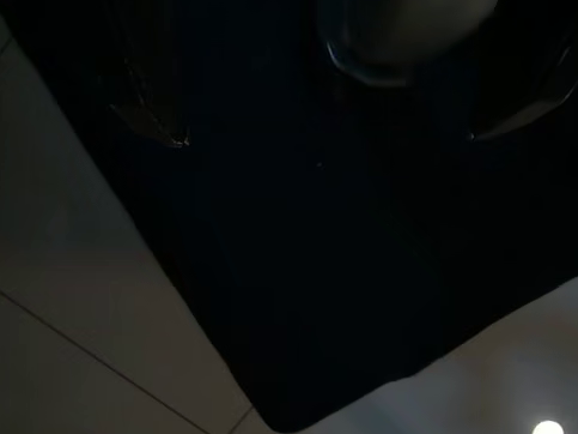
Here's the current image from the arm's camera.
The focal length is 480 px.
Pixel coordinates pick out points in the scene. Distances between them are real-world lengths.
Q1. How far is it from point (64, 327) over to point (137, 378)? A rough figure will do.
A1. 14 cm.

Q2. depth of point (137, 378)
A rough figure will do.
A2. 75 cm.

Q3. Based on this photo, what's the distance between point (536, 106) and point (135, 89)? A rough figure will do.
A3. 7 cm.

